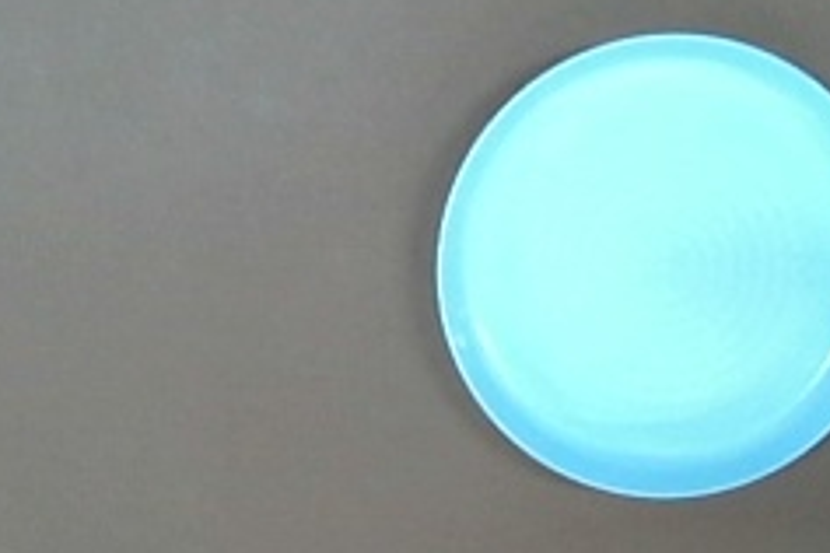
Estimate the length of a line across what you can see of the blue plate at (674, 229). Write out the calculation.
Actual size ≈ 18.5 cm
Edge pixels: (670, 36), (670, 495)
Size in pixels = 495 - 36 = 459 px
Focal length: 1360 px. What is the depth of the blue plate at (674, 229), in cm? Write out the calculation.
Distance from the camera = focal length · actual size / size in pixels = 1360 · 18.5 / 459 = 54.8 cm
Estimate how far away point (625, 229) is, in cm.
55.4
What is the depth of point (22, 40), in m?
0.550
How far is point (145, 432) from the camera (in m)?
0.583
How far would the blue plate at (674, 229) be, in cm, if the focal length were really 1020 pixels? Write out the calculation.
Distance from the camera = focal length · actual size / size in pixels = 1020 · 18.5 / 459 = 41.1 cm
